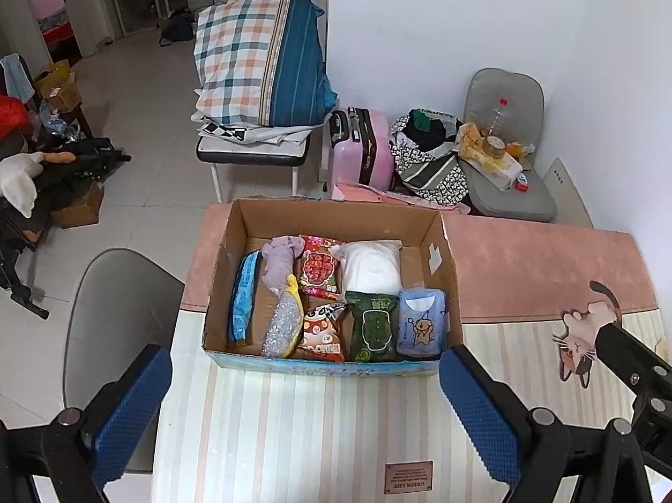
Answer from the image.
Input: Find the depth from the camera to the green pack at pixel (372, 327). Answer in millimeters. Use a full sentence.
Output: In this image, the depth of the green pack at pixel (372, 327) is roughly 454 mm.
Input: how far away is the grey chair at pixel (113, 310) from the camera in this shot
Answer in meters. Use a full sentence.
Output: The z-distance from the camera to the grey chair at pixel (113, 310) is 0.461 m.
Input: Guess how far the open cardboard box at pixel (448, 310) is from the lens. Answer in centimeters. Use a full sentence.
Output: The distance from the camera to the open cardboard box at pixel (448, 310) is 44.5 cm.
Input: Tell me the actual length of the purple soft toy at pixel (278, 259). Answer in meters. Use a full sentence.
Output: The physical length of the purple soft toy at pixel (278, 259) comes to roughly 0.094 m.
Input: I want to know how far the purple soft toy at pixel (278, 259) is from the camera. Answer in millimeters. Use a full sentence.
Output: The purple soft toy at pixel (278, 259) lies at roughly 530 mm from the camera.
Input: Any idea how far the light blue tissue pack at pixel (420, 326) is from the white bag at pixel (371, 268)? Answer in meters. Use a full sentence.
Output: Between the light blue tissue pack at pixel (420, 326) and the white bag at pixel (371, 268), the distance is 0.117 m.
